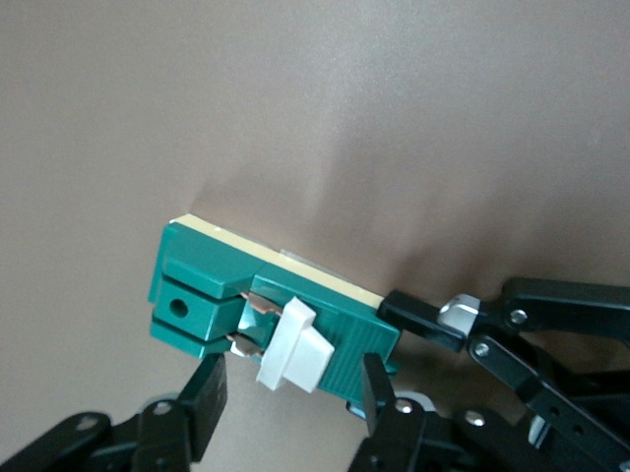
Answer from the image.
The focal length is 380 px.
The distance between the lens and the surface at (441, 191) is 165 mm.
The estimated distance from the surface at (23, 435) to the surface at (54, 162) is 207 mm.
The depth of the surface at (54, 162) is 209 mm.
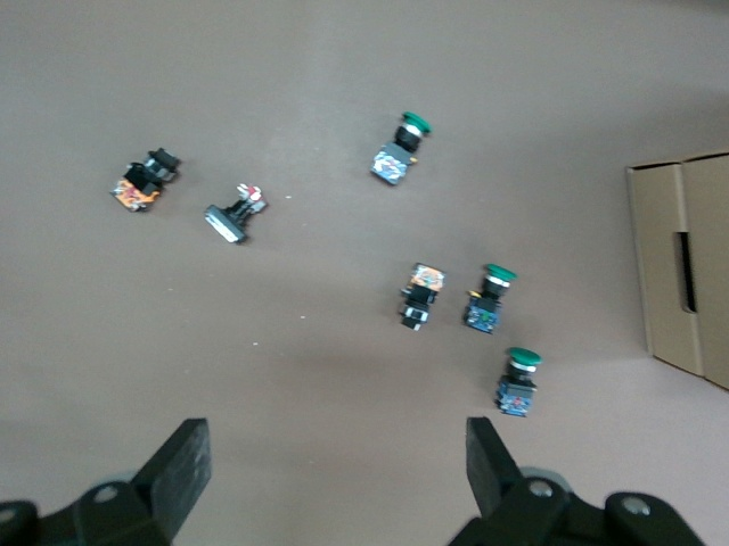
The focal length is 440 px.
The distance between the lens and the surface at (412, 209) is 521 mm.
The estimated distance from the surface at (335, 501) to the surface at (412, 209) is 385 mm.
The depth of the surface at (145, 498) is 113 mm.
